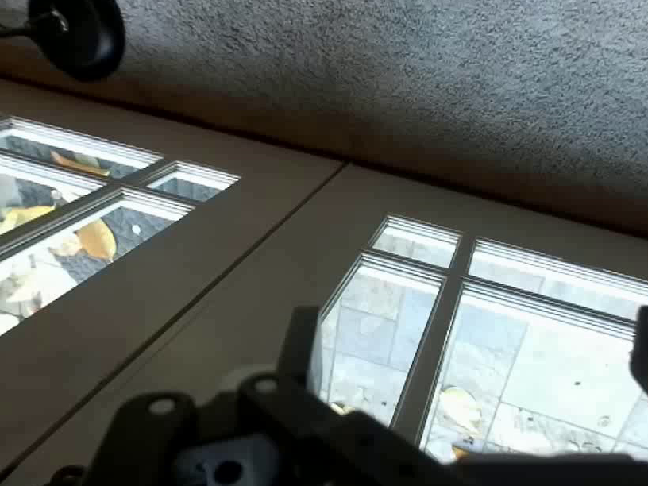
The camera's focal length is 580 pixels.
[request] I'd like to know which is nearer the camera: pixel [634, 132] or pixel [445, 175]. Answer in JSON.
[reply] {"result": "pixel [634, 132]"}
[request] I'd like to know which is nearer the camera: pixel [53, 362] or pixel [259, 125]. Answer in JSON.
[reply] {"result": "pixel [53, 362]"}
[request] I'd like to know which is nearer the camera: pixel [155, 256] or pixel [197, 13]. Answer in JSON.
[reply] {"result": "pixel [155, 256]"}
[request] How far is pixel [458, 164] from where the picture was taken in meters? Answer in JSON.
[reply] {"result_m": 1.115}
